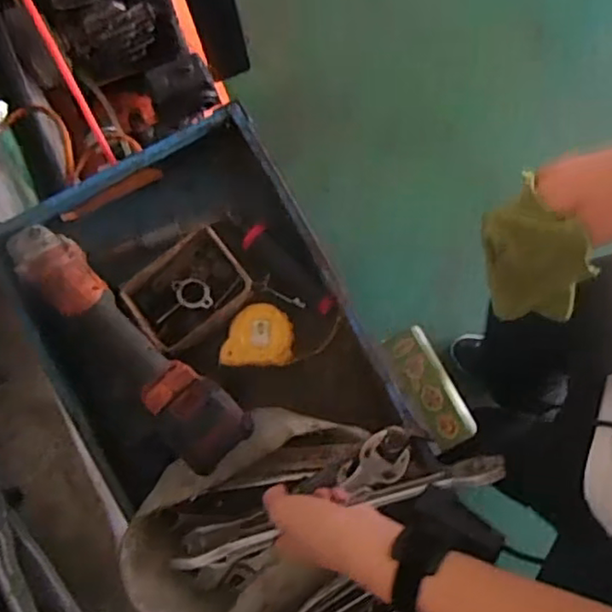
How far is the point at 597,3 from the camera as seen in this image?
5.558 ft

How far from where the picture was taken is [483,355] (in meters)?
1.263

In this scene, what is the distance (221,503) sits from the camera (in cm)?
71.1

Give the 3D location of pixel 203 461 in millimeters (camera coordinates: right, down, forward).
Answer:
(-105, 160, 652)

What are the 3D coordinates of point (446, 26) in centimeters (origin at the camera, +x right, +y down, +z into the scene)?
(38.7, -76.8, 176.1)

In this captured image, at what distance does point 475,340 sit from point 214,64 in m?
0.726

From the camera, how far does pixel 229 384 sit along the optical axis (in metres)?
0.749

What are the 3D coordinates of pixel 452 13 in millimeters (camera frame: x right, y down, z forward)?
(402, -802, 1755)

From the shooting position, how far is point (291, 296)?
2.503 feet

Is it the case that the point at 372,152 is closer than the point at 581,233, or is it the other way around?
the point at 581,233

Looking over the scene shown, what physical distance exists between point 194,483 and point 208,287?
0.776 feet

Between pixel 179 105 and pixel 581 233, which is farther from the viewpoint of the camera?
pixel 179 105

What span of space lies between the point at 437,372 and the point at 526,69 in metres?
1.232

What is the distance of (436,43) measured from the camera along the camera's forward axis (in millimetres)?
1764

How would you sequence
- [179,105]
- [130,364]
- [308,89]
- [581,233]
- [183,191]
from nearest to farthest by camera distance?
[581,233] → [130,364] → [183,191] → [179,105] → [308,89]

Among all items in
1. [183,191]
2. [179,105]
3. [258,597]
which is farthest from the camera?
[179,105]

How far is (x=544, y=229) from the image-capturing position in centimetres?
45.1

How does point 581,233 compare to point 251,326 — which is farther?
point 251,326

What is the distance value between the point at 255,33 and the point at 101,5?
35.35 inches

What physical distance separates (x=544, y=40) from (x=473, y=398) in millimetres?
1106

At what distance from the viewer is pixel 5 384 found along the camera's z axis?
786 millimetres

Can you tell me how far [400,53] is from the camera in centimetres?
176.9
